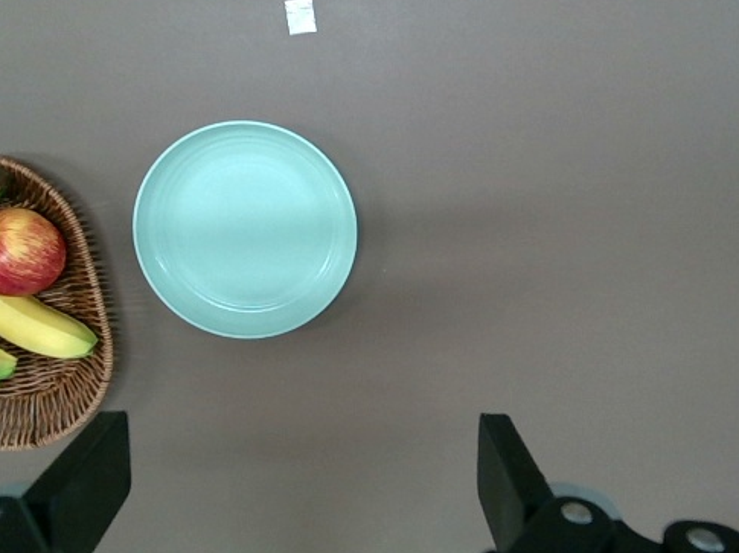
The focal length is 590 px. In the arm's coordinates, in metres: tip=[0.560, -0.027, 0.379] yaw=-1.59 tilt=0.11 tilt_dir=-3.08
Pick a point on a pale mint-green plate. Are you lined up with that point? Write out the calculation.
Pale mint-green plate: at (244, 226)
Going straight down, the gripper lands at: (327, 190)
Gap right in the image ≈ -0.078 m
Gap up in the image ≈ -0.033 m
Image right, in the arm's axes = (cos(yaw), sin(yaw)) = (cos(-1.59), sin(-1.59)) = (-0.019, -1.000)
Image up, in the arm's axes = (-sin(yaw), cos(yaw)) = (1.000, -0.019)
Move = gap right * image right + gap up * image up = -0.078 * (-0.019, -1.000) + (-0.033) * (1.000, -0.019) = (-0.032, 0.079) m
New position = tip + move = (0.560, -0.027) + (-0.032, 0.079) = (0.528, 0.052) m
Distance to move = sqrt((-0.032)^2 + 0.079^2) = 0.085 m
Lined up (within 0.02 m)? 0.085 >= 0.02, so no
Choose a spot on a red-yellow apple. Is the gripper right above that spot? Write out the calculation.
Red-yellow apple: at (14, 253)
Going straight down, the gripper lands at: (327, 190)
Gap right in the image ≈ -0.252 m
Gap up in the image ≈ -0.034 m
Image right, in the arm's axes = (cos(yaw), sin(yaw)) = (cos(-1.59), sin(-1.59)) = (-0.019, -1.000)
Image up, in the arm's axes = (-sin(yaw), cos(yaw)) = (1.000, -0.019)
Move = gap right * image right + gap up * image up = -0.252 * (-0.019, -1.000) + (-0.034) * (1.000, -0.019) = (-0.029, 0.253) m
New position = tip + move = (0.560, -0.027) + (-0.029, 0.253) = (0.531, 0.226) m
Distance to move = sqrt((-0.029)^2 + 0.253^2) = 0.255 m
Lined up (within 0.02 m)? 0.255 >= 0.02, so no
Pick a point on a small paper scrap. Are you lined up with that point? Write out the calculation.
Small paper scrap: at (299, 9)
Going straight down, the gripper lands at: (327, 190)
Gap right in the image ≈ -0.022 m
Gap up in the image ≈ 0.160 m
Image right, in the arm's axes = (cos(yaw), sin(yaw)) = (cos(-1.59), sin(-1.59)) = (-0.019, -1.000)
Image up, in the arm's axes = (-sin(yaw), cos(yaw)) = (1.000, -0.019)
Move = gap right * image right + gap up * image up = -0.022 * (-0.019, -1.000) + 0.160 * (1.000, -0.019) = (0.160, 0.019) m
New position = tip + move = (0.560, -0.027) + (0.160, 0.019) = (0.720, -0.008) m
Distance to move = sqrt(0.160^2 + 0.019^2) = 0.161 m
Lined up (within 0.02 m)? 0.161 >= 0.02, so no
